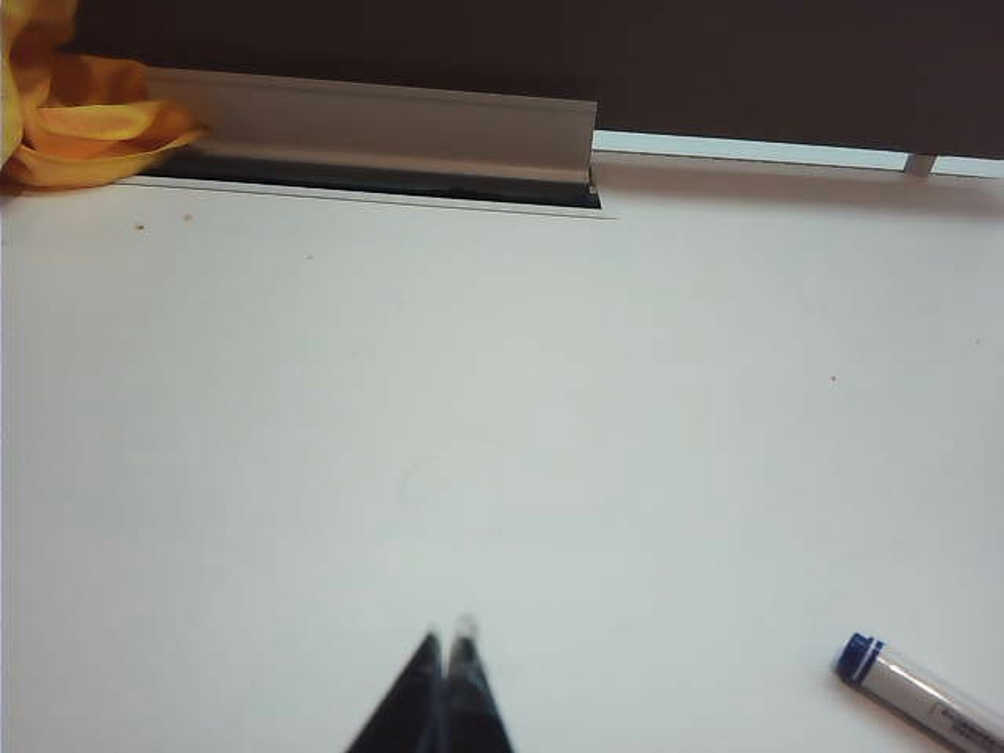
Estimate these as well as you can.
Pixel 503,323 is 0 millimetres above the table.
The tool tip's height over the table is 124 millimetres.
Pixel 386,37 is 89 millimetres above the table.
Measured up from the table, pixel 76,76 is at 53 millimetres.
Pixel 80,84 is 48 millimetres above the table.
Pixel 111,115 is 40 millimetres above the table.
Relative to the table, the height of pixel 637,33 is 106 millimetres.
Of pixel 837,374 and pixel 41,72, pixel 41,72 is higher.
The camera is 211 millimetres above the table.
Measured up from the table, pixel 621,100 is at 53 millimetres.
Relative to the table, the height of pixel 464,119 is 36 millimetres.
